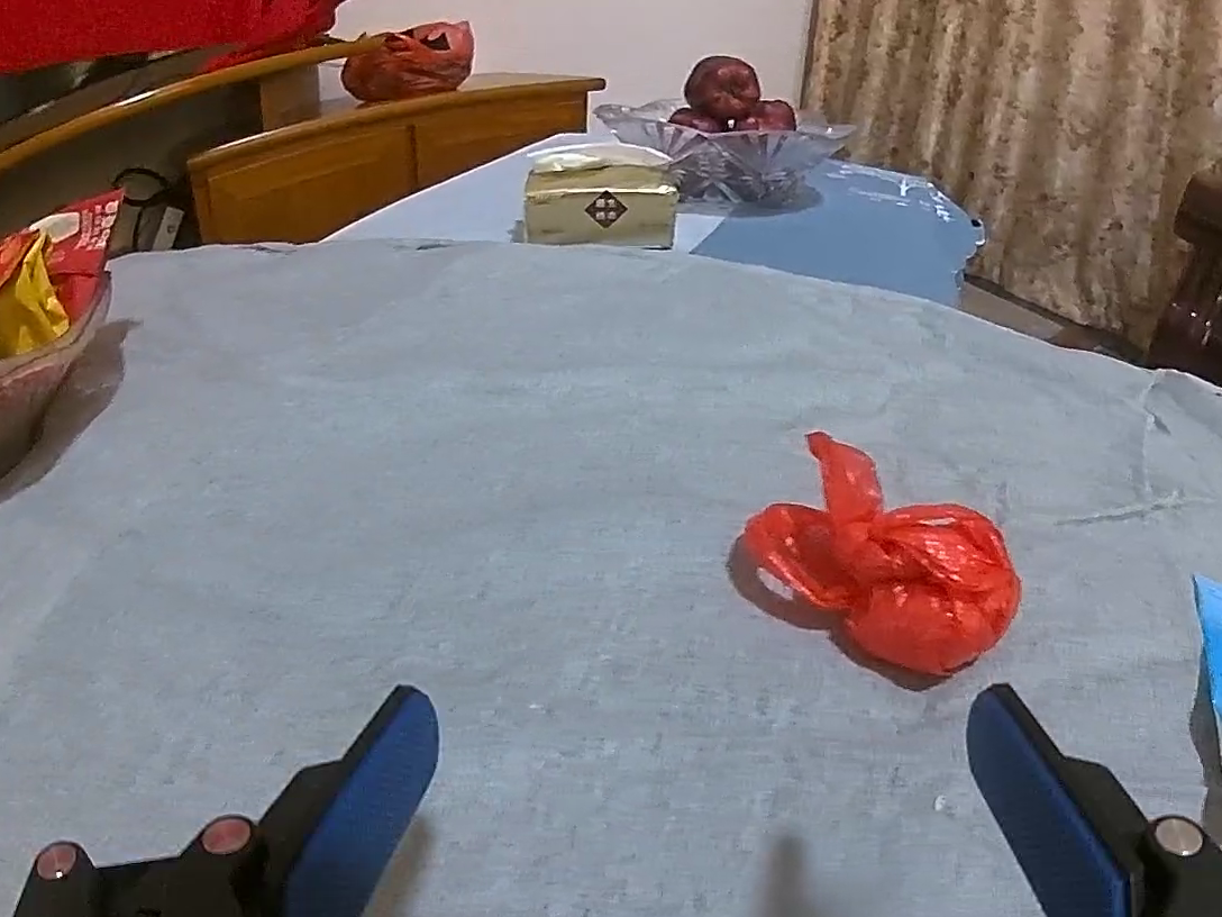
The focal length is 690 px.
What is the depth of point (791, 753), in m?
0.19
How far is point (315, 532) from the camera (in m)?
0.25
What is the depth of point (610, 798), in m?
0.18
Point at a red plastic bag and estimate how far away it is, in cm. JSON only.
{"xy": [926, 581], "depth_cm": 20.2}
